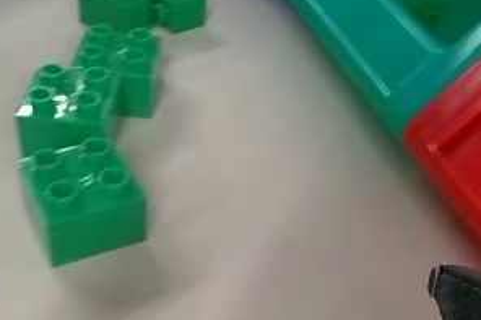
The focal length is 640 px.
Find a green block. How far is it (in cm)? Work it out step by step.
Pixel: (88, 207)
Edge pixels: (71, 148), (102, 252)
Span in the image = sqrt((102 - 71)^2 + (252 - 148)^2) = 109 px
Actual span ≈ 3.5 cm
Distance = focal length * actual span / span in the image = 640 * 3.5 / 109 = 20.6 cm
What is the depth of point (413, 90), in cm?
21.4
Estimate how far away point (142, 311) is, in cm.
18.5
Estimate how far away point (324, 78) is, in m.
0.274
